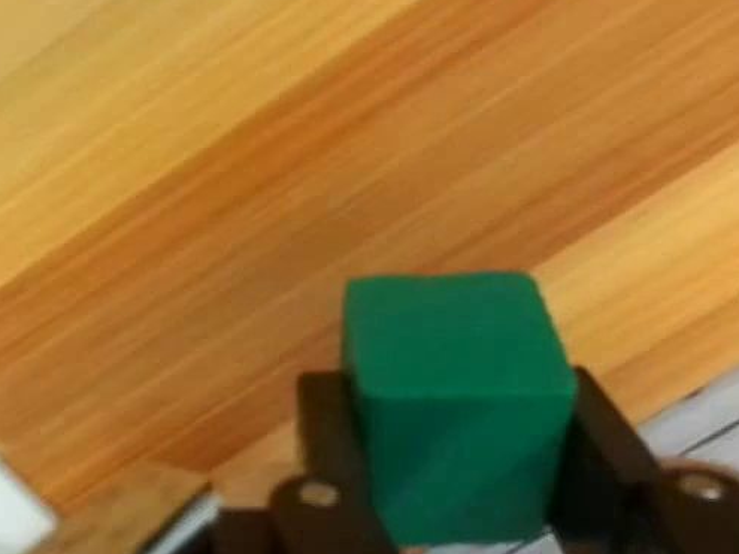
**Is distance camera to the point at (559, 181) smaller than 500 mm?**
Yes

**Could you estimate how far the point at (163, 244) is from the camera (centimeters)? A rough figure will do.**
Around 20 cm

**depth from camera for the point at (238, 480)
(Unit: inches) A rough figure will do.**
Around 9 in

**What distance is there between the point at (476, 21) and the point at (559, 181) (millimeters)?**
Around 36 mm

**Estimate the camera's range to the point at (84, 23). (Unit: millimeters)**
Around 185 mm

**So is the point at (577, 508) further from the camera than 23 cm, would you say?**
No

